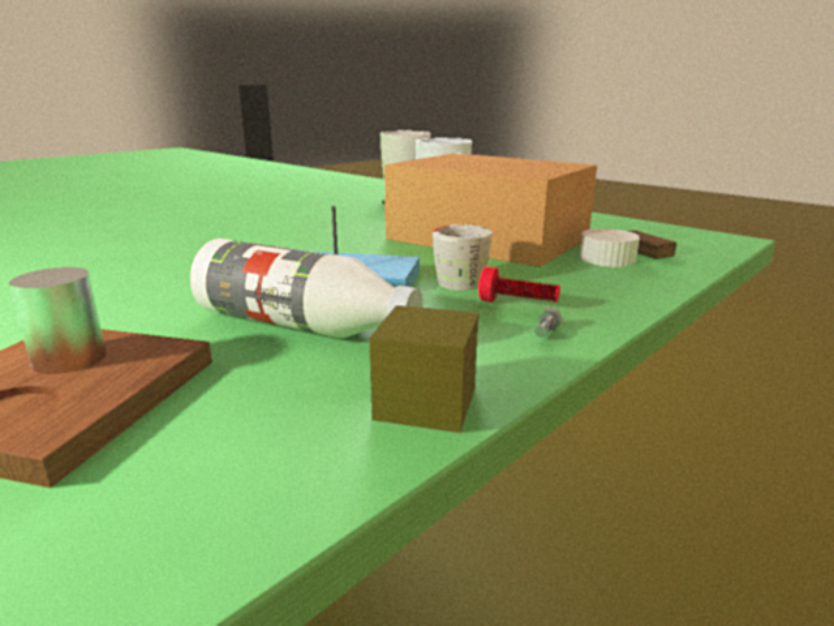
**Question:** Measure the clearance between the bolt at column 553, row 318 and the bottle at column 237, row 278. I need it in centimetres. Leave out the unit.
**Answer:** 8.5

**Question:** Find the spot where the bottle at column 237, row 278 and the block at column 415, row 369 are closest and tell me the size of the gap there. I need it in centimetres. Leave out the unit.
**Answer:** 3.2

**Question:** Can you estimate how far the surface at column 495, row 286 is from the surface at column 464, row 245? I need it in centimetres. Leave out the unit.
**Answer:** 4.7

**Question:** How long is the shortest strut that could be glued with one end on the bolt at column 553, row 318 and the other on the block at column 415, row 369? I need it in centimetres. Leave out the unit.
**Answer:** 9.0

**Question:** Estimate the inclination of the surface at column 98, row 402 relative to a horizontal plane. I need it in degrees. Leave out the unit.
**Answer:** 0

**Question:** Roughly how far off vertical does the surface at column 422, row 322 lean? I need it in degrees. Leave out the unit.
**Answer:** 90

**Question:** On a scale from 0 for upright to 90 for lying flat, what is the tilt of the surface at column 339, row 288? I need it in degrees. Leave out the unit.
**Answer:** 31

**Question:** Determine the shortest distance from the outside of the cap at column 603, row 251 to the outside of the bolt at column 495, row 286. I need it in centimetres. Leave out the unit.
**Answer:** 14.3

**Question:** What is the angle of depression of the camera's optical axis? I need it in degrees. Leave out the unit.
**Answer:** 22

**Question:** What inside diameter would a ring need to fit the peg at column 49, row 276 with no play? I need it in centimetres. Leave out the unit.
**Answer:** 4.1

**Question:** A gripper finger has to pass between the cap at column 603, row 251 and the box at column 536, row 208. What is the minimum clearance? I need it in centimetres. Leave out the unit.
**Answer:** 1.7

